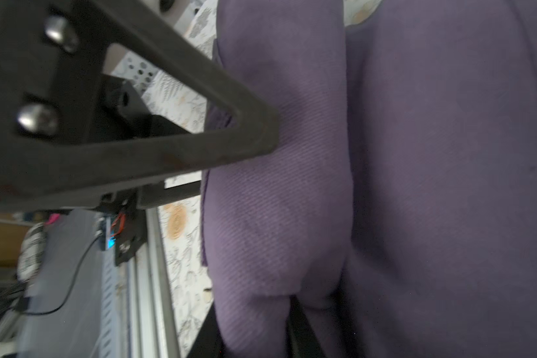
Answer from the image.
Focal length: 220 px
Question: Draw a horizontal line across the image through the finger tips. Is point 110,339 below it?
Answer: Yes.

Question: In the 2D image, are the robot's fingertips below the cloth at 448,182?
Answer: Yes.

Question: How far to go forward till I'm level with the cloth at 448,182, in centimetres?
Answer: About 1.8 cm.

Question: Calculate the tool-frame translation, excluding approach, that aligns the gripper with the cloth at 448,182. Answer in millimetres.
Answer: The gripper should go 80 mm right and 43 mm up.

